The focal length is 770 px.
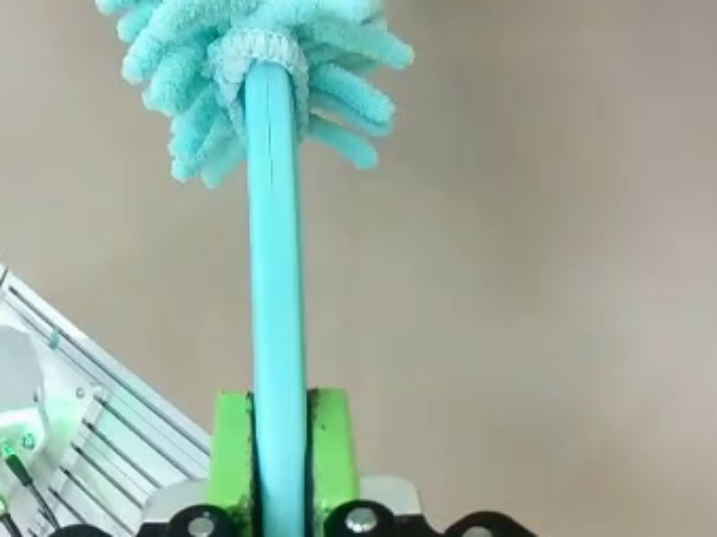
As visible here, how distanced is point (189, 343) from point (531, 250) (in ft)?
0.79

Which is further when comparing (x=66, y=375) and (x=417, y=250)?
(x=66, y=375)

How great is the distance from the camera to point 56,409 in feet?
2.33

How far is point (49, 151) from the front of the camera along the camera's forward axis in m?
0.58

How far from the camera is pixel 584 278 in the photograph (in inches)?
16.88

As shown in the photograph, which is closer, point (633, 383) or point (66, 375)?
point (633, 383)

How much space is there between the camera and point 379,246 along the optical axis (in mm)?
476

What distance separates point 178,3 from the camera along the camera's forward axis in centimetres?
14.2

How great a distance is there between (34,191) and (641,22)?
1.562 feet

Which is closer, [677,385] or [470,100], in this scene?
[677,385]

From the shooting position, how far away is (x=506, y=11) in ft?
1.50

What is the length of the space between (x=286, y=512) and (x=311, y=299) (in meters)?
0.36

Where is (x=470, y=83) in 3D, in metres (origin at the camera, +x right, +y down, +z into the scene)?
(0.072, -0.113, 0.463)

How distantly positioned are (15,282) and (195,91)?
2.305 feet

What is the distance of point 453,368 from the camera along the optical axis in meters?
0.45

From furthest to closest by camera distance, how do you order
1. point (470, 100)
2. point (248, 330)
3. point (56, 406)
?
point (56, 406), point (248, 330), point (470, 100)

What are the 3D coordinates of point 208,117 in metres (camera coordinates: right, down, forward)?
(-0.032, -0.032, 0.158)

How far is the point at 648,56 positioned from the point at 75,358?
1.934 ft

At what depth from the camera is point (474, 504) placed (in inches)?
17.29

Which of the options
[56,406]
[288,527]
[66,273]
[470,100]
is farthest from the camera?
[56,406]

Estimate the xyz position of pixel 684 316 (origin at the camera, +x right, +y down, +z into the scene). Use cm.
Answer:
(18.5, 2.9, 40.6)

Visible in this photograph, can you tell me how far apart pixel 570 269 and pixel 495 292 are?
0.05 metres

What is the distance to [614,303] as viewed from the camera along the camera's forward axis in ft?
1.38
